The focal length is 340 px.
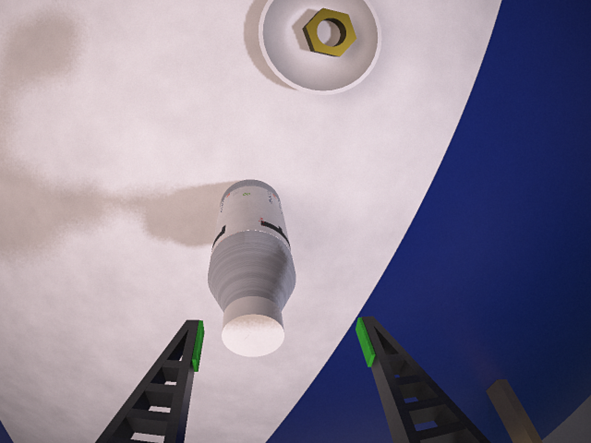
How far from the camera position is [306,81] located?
0.743 ft

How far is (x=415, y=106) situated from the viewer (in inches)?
10.20

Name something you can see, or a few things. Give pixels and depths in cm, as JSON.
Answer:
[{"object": "bottle", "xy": [251, 268], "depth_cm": 17.1}, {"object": "nut", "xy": [342, 26], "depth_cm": 20.9}, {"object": "bowl", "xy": [316, 66], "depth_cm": 23.2}]

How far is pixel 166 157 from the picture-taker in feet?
0.828

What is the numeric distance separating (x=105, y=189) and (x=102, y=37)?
5.09 inches

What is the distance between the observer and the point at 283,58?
0.730 feet

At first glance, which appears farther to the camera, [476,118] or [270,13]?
[476,118]

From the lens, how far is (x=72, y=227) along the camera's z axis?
0.875ft

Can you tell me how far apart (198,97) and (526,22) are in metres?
1.137

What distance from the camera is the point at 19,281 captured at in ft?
0.934

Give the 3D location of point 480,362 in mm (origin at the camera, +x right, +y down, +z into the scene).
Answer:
(1013, 746, 1518)

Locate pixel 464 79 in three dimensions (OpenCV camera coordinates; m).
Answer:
(0.150, -0.122, 0.252)

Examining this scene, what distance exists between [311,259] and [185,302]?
0.441 ft

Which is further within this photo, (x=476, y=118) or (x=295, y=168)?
(x=476, y=118)

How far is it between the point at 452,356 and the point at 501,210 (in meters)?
0.780

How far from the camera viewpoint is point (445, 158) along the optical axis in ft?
3.149

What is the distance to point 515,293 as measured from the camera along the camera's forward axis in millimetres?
1307

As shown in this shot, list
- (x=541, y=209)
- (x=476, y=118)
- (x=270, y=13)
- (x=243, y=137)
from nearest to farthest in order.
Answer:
1. (x=270, y=13)
2. (x=243, y=137)
3. (x=476, y=118)
4. (x=541, y=209)
